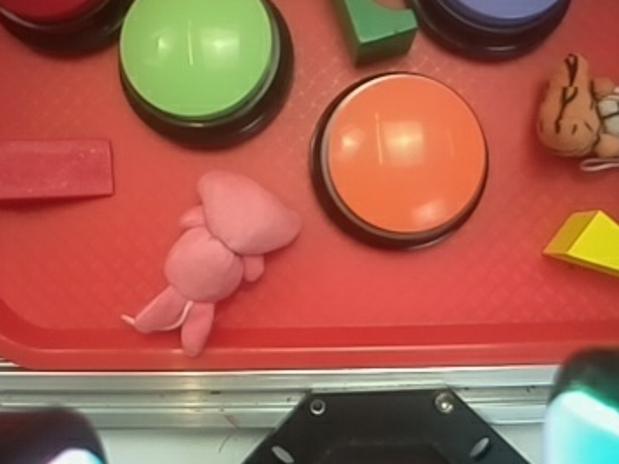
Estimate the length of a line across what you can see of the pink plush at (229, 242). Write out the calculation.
Real size ~ 7.6 cm
Opposite edges: (181, 330), (260, 187)
Apparent size = sqrt((260 - 181)**2 + (330 - 187)**2) = 163 px
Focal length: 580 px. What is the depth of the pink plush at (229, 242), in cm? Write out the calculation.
Distance = focal length * real size / apparent size = 580 * 7.6 / 163 = 27.0 cm
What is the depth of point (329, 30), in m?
0.297
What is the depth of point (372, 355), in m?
0.277
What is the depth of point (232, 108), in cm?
26.4
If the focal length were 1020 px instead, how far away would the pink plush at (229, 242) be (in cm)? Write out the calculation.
Distance = focal length * real size / apparent size = 1020 * 7.6 / 163 = 47.6 cm
